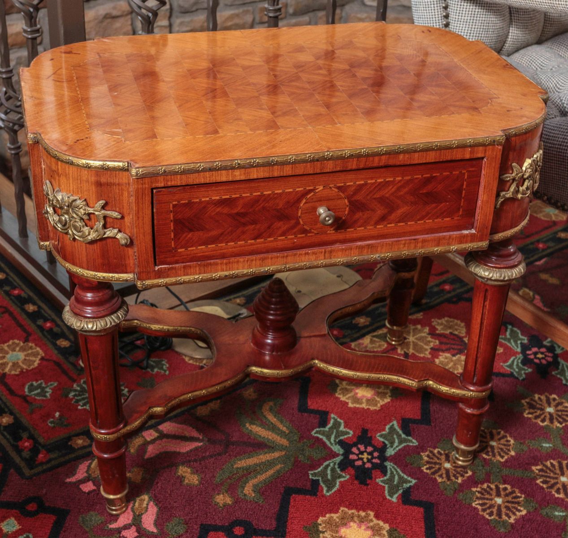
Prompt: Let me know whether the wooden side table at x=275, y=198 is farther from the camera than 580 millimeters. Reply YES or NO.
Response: YES

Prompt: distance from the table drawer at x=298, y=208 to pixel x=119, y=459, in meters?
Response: 0.489 meters

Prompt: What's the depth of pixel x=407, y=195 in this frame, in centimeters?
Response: 149.4 centimeters

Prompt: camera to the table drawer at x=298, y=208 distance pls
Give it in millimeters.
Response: 1461 millimeters

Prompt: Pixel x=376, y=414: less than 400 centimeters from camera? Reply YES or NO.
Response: YES

